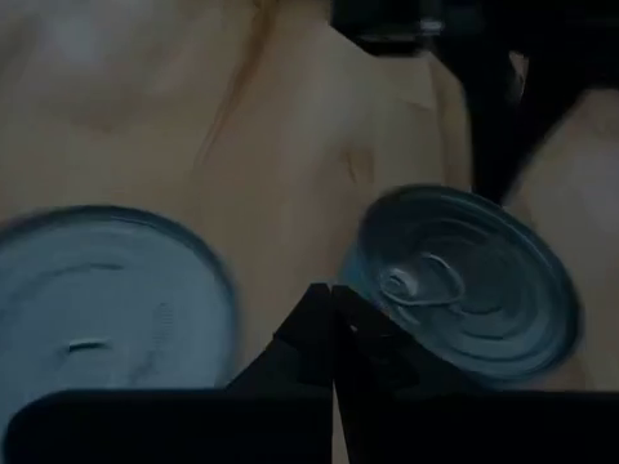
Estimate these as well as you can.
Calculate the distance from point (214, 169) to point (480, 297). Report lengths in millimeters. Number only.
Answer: 138
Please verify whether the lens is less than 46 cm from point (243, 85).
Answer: yes
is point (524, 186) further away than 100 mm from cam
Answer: yes
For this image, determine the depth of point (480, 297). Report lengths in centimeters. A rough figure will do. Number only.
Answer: 15
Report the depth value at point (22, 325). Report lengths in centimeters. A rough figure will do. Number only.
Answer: 11
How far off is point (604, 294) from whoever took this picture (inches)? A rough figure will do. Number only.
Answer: 8
